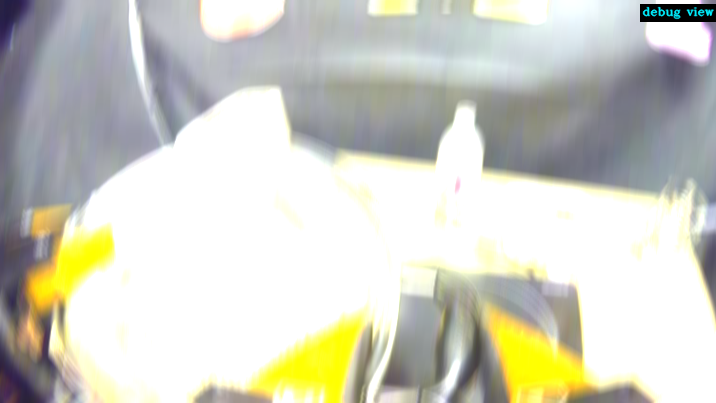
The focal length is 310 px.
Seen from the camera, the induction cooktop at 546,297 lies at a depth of 287 mm.
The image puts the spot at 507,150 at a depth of 610 mm.
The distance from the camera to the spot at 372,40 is 555 mm.
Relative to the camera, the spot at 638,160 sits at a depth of 469 mm.
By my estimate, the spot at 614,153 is 494 mm from the camera.
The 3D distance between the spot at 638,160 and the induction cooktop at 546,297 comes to 513 mm.
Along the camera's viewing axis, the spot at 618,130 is 457 mm out.
